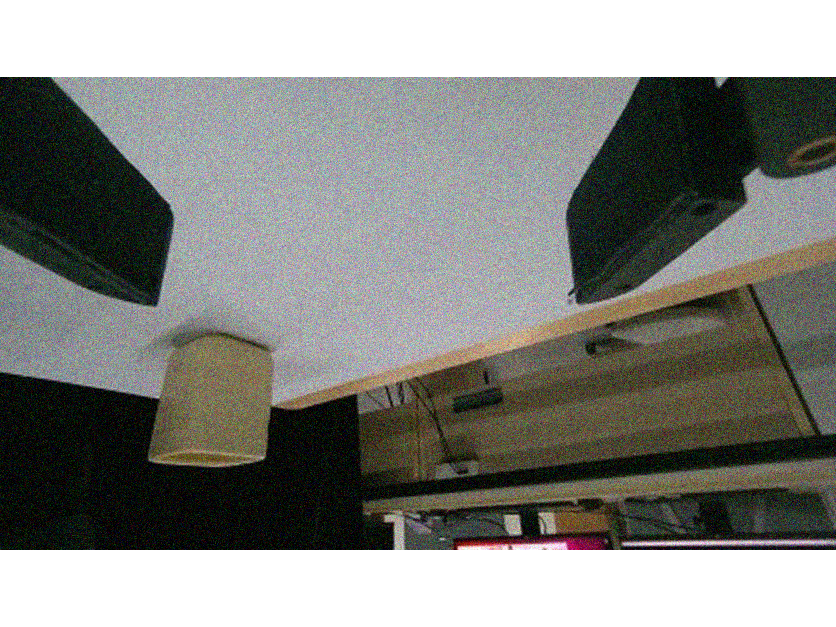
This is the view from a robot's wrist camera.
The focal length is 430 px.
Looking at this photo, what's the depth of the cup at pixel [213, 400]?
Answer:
14.6 inches.
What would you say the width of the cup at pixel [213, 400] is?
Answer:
3.8 inches.
